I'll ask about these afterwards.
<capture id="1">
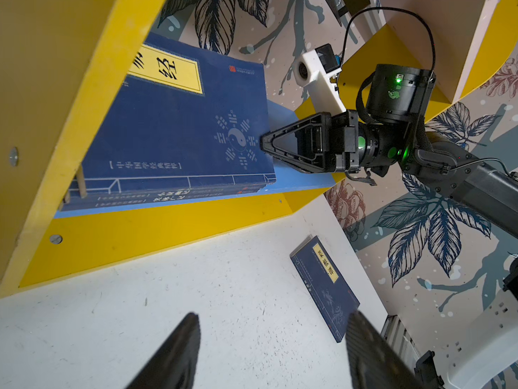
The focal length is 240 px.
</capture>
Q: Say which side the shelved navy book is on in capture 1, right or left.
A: left
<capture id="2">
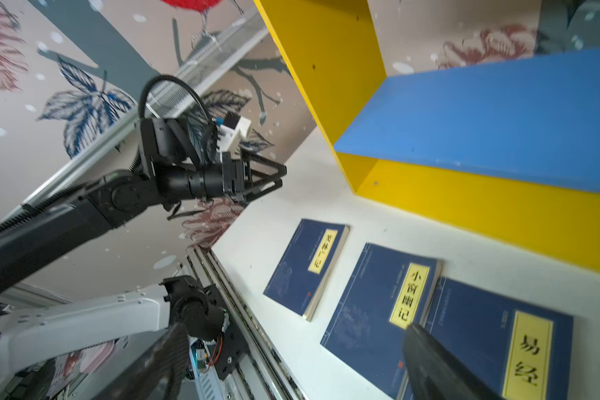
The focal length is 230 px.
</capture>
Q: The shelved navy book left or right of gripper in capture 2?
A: right
